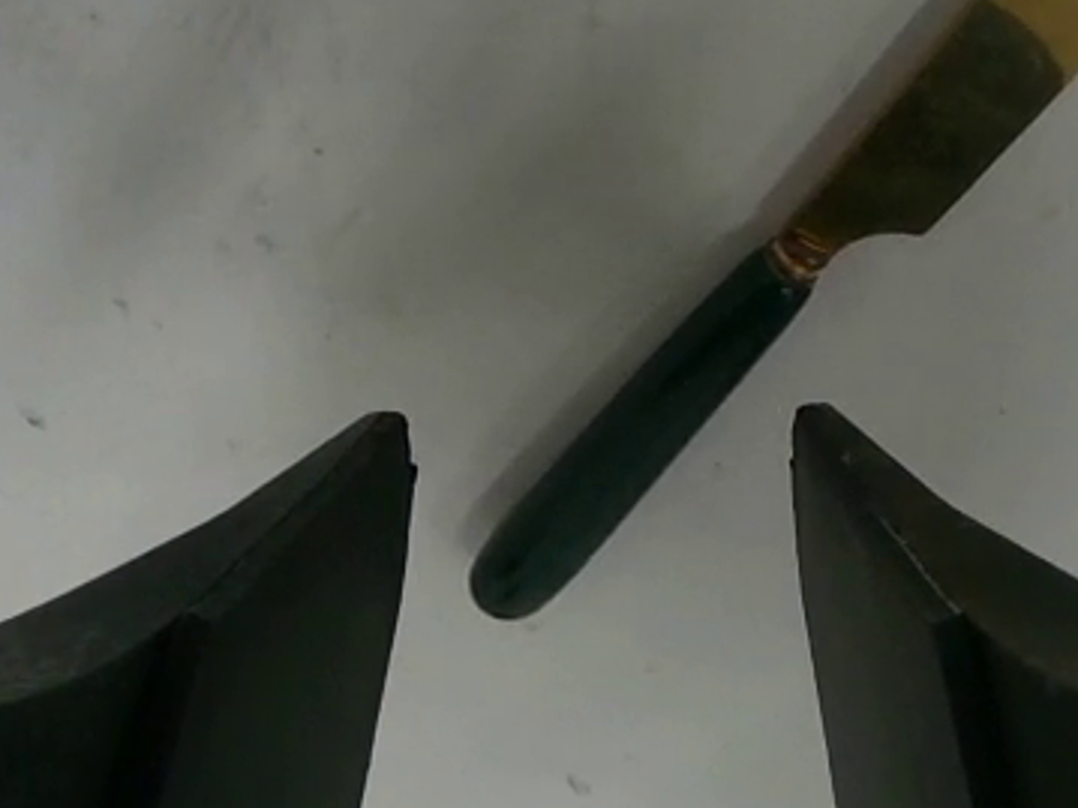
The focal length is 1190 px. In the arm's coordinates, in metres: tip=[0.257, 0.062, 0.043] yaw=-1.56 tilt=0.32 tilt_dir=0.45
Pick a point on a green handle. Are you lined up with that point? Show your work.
Green handle: at (626, 449)
Going straight down, the gripper lands at: (623, 343)
Error right in the image: about 0.001 m
Error up in the image: about -0.015 m
Image right, in the arm's axes = (cos(yaw), sin(yaw)) = (cos(-1.56), sin(-1.56)) = (0.011, -1.000)
Image up, in the arm's axes = (-sin(yaw), cos(yaw)) = (1.000, 0.011)
Move = error right * image right + error up * image up = 0.001 * (0.011, -1.000) + (-0.015) * (1.000, 0.011) = (-0.015, -0.001) m
Target = tip + move = (0.257, 0.062) + (-0.015, -0.001) = (0.242, 0.061) m
Distance to move = sqrt((-0.015)^2 + (-0.001)^2) = 0.015 m
Lined up (within 0.02 m)? 0.015 < 0.02, so yes
